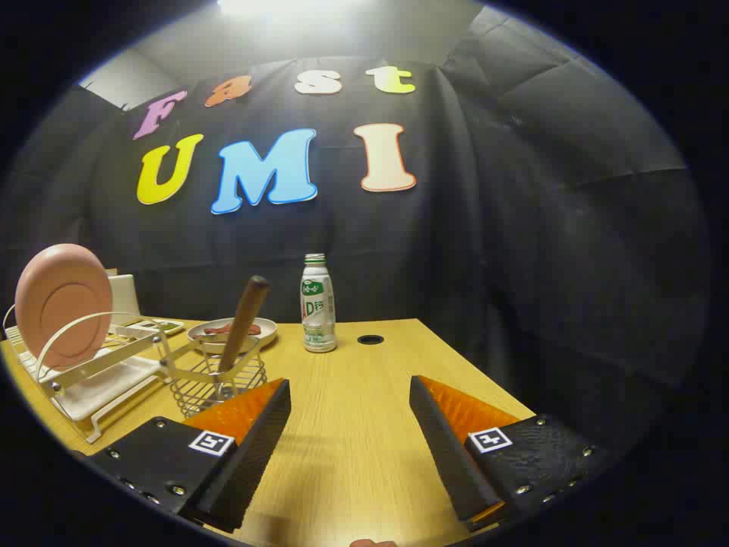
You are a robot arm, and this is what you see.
By how much does the camera's distance to the point at 390,166 exceed its distance to the small bottle seen at 318,304? -> 284mm
I wonder if the point at 407,108 is further away from the camera than the point at 361,400. -> Yes
How far into the scene is the point at 282,111, counting from the camera? -> 678mm
How far does the point at 257,106 lie from the point of view of this shot? -> 669mm
What is the depth value of the point at 470,308? -> 728mm
Camera distance of the point at 229,296? -> 662mm
